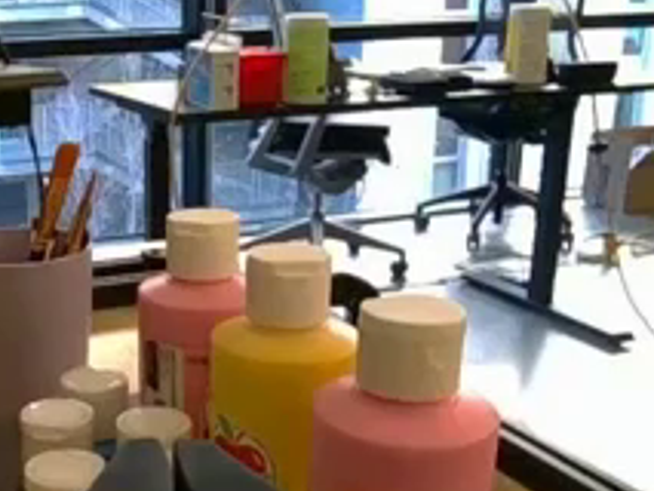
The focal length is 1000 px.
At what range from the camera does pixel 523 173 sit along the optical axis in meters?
4.433

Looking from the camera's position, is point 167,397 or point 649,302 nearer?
point 167,397

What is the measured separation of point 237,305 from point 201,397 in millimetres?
36

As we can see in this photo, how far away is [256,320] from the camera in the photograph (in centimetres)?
31.9

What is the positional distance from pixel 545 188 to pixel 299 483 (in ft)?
10.427

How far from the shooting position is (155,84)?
2785mm

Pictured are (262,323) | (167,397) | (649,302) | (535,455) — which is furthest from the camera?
(649,302)

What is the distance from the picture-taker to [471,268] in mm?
3877

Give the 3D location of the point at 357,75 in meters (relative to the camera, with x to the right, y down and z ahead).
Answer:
(0.066, -0.451, 2.781)

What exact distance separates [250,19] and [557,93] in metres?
1.419

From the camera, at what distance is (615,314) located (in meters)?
3.467

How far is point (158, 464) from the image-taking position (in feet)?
0.308

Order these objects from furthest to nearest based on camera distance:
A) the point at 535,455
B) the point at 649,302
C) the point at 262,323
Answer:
the point at 649,302 → the point at 535,455 → the point at 262,323

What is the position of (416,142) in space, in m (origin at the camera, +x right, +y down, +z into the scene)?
(0.328, -0.406, 4.219)

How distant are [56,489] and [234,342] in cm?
7.2

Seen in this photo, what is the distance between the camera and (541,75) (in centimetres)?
299.5

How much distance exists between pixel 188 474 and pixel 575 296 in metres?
3.674

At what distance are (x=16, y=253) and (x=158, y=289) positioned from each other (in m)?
0.152

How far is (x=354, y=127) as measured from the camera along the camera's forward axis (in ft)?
11.885

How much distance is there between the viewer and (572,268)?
12.997ft

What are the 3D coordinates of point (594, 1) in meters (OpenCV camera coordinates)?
(1.131, -1.071, 4.875)

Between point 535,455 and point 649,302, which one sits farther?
point 649,302
